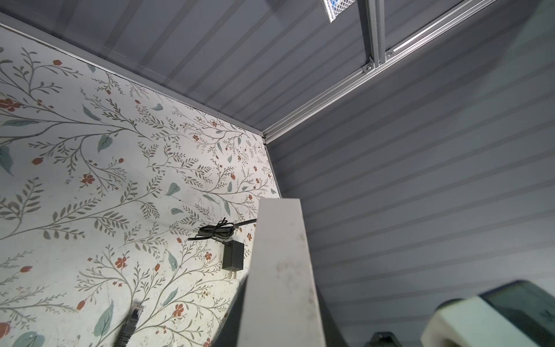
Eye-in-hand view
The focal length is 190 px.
Of the spot at (144, 156) and the spot at (180, 325), the more remote from the camera is the spot at (144, 156).
As the crow flies, the spot at (139, 280) to the spot at (126, 54) is 380 millimetres.
The distance from the camera to the spot at (145, 244) is 290 millimetres.
From the lens, the spot at (233, 309) is about 71 millimetres away.
The distance from the camera to the spot at (126, 54) comes out to 372 millimetres.
The spot at (139, 280) appears at a camera distance of 267 millimetres.
As the crow flies, the spot at (99, 231) to the spot at (145, 244) is 59 millimetres.
The scene depth at the spot at (99, 231) is 251 millimetres.
